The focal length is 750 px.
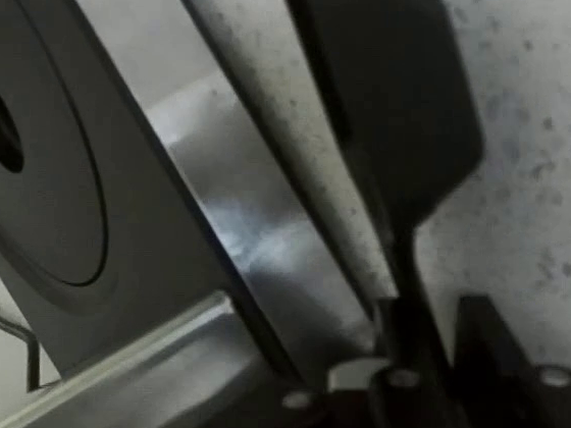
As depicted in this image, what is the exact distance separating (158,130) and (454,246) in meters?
0.074

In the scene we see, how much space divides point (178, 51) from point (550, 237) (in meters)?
0.099

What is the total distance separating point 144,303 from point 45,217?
5.4 centimetres

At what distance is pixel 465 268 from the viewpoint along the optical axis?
0.172m

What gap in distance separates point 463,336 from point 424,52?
0.060 m

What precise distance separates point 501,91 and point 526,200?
0.023 m

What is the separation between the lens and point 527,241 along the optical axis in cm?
15.5

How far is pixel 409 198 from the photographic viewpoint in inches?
5.52

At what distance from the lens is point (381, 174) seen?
136 mm

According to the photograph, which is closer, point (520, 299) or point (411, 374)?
point (411, 374)

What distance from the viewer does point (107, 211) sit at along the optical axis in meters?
0.215

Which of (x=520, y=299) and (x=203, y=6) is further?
(x=203, y=6)

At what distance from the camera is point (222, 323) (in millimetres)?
179

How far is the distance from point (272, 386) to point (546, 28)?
78 millimetres

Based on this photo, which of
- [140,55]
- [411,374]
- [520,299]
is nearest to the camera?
[411,374]

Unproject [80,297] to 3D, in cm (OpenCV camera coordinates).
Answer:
(-7.2, 2.9, 26.1)

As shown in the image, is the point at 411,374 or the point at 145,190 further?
the point at 145,190

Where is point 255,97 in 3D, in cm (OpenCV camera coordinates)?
(-0.8, -3.1, 20.0)

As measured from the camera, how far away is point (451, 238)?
17.1cm

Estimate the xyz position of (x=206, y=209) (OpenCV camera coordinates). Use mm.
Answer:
(-19, -1, 180)

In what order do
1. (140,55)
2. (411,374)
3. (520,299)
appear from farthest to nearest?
1. (140,55)
2. (520,299)
3. (411,374)

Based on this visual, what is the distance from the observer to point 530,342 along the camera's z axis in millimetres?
166

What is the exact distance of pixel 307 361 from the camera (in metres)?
0.180
